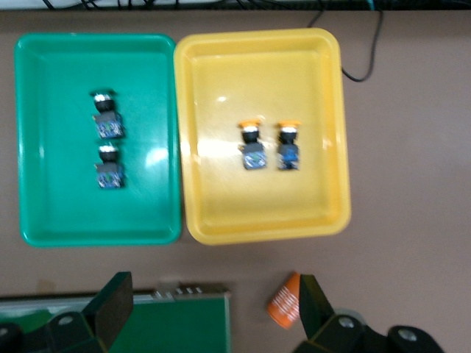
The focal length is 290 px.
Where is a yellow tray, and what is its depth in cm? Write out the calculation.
Location: (274, 76)
Opposite edges: (255, 32), (270, 239)
Apparent span = √((270 − 255)² + (239 − 32)²) = 208 px
Actual span ≈ 33.1 cm
Distance from the camera = focal length × actual span ÷ apparent span = 290 × 33.1 ÷ 208 = 46.1 cm
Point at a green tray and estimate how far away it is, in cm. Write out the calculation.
Location: (66, 211)
Opposite edges: (94, 35), (101, 245)
Apparent span = √((101 − 94)² + (245 − 35)²) = 210 px
Actual span ≈ 33.2 cm
Distance from the camera = focal length × actual span ÷ apparent span = 290 × 33.2 ÷ 210 = 45.8 cm
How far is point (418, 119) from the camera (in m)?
0.494
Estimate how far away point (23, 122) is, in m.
0.443
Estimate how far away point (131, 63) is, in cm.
47.3
